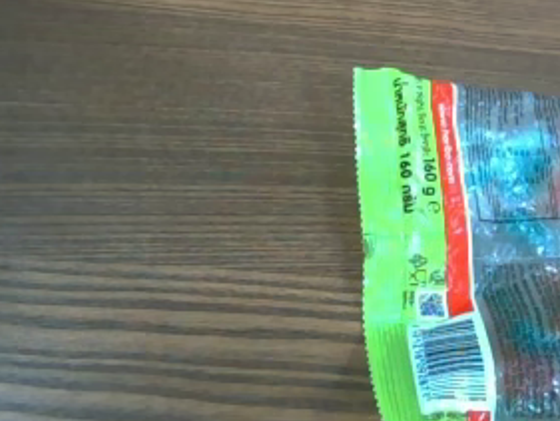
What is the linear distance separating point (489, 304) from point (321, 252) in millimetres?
59

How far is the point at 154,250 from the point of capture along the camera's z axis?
21.9cm

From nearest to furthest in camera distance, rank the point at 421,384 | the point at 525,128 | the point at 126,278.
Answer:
the point at 421,384 < the point at 126,278 < the point at 525,128

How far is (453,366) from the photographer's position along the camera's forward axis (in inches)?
7.64

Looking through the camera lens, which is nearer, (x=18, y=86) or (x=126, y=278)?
(x=126, y=278)

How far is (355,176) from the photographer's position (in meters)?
0.248

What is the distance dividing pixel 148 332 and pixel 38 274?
0.041 meters

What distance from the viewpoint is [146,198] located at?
0.229 meters

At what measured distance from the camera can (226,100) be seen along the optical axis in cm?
25.6

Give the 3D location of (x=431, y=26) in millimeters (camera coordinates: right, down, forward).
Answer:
(70, -84, 298)

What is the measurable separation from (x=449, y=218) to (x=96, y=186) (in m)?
0.123

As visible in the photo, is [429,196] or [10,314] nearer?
[10,314]

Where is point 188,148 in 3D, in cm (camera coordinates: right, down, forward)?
(-3.4, -2.3, 24.2)

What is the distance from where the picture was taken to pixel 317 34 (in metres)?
0.284

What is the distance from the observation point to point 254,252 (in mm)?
225

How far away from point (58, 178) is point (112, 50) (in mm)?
63

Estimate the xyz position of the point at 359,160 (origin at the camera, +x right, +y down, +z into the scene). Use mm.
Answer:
(29, -18, 234)

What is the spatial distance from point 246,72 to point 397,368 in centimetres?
13.4

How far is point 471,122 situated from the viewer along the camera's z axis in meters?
0.239

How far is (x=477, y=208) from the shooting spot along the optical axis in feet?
0.727

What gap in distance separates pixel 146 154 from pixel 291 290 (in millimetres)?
73

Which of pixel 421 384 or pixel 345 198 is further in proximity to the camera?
pixel 345 198

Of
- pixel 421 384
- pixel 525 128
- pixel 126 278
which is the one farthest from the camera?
pixel 525 128
